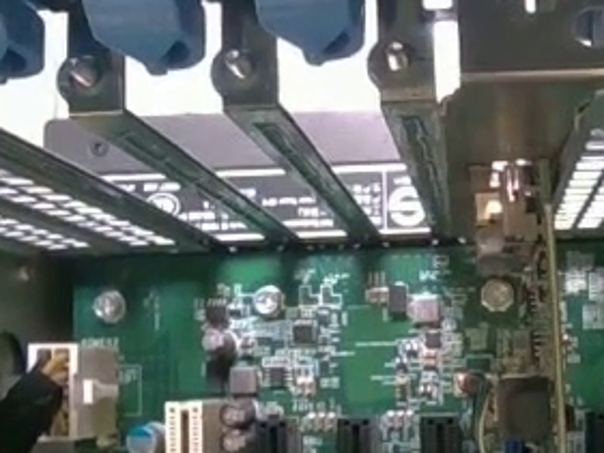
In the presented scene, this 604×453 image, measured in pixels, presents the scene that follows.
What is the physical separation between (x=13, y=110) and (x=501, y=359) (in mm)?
128

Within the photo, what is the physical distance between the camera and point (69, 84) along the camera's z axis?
0.394ft

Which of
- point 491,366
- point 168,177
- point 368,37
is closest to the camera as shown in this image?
point 368,37

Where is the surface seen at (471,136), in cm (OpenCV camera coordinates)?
(2.5, -1.4, 12.7)

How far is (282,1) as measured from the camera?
0.336 feet

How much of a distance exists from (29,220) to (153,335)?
5.4cm

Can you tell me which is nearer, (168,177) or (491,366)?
(168,177)

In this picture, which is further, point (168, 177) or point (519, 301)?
point (519, 301)

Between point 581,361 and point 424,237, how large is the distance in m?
0.05

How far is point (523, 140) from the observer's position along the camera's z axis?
0.424 feet

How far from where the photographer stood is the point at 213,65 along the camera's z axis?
0.12 m

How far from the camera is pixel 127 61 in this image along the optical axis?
120mm

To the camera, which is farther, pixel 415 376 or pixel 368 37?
pixel 415 376

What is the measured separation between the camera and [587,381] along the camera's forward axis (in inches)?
7.93

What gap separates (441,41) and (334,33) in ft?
0.05

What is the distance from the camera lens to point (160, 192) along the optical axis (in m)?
0.17

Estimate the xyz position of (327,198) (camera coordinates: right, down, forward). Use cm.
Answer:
(0.6, -0.5, 17.5)

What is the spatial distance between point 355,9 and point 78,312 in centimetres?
15.2

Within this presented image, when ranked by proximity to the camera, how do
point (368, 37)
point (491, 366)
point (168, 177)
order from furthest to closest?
1. point (491, 366)
2. point (168, 177)
3. point (368, 37)

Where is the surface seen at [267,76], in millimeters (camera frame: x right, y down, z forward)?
(-4, -19, 116)

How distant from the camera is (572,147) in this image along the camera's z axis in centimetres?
12.8

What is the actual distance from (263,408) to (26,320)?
0.06m

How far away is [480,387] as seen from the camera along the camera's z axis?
206 mm
